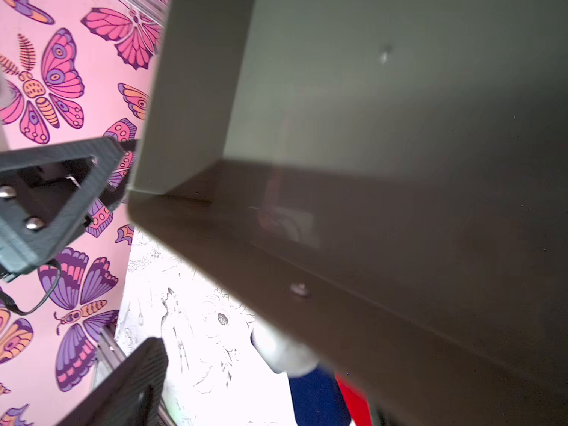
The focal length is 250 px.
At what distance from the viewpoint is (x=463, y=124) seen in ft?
0.289

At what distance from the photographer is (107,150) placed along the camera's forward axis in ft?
0.485

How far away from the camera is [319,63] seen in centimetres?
11.8

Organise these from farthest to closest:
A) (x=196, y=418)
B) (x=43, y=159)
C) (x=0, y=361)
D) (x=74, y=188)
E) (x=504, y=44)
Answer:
1. (x=0, y=361)
2. (x=196, y=418)
3. (x=74, y=188)
4. (x=43, y=159)
5. (x=504, y=44)

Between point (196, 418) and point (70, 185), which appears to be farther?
point (196, 418)

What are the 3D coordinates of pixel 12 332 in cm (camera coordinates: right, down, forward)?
(-54.6, 22.4, 46.6)

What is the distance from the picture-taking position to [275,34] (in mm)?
135

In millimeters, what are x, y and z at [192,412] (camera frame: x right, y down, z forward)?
(-141, 284, 380)

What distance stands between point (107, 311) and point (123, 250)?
14.6 cm

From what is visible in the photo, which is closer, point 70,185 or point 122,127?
point 70,185

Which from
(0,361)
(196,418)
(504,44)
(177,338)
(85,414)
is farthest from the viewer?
(0,361)

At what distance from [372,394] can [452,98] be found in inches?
3.44

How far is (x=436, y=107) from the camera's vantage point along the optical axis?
9.2 centimetres

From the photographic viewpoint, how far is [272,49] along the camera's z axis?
0.449 ft

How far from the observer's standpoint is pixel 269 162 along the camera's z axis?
13.7cm

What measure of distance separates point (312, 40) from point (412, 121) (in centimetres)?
6.1

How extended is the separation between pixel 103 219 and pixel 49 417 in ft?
1.434

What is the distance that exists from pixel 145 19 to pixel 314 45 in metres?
0.672

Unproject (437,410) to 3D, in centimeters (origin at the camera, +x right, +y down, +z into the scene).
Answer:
(3.7, 4.4, 6.6)

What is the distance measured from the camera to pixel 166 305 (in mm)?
450

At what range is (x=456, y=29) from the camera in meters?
0.088

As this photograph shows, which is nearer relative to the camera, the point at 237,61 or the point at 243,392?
the point at 237,61

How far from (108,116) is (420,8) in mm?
651
